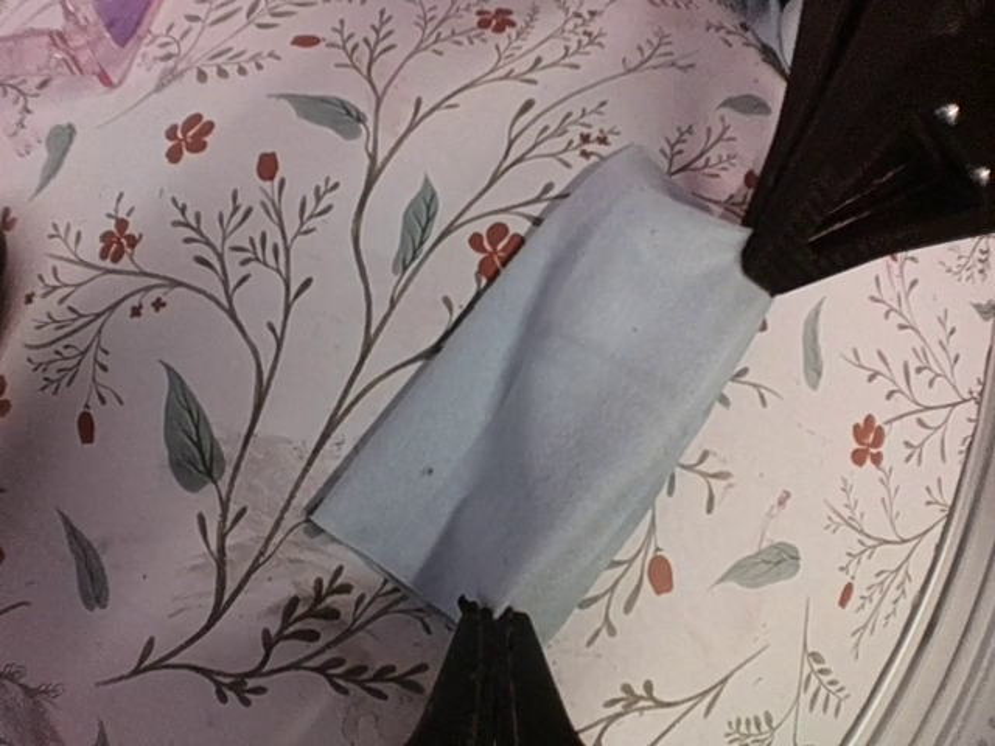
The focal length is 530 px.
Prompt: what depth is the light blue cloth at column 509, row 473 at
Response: 11.3 cm

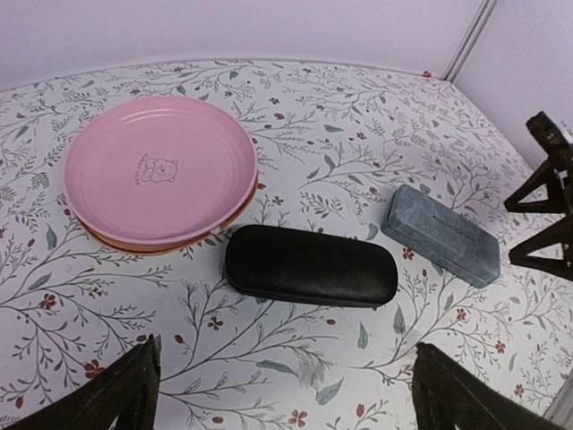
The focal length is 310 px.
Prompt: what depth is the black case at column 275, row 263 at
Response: 24.7 cm

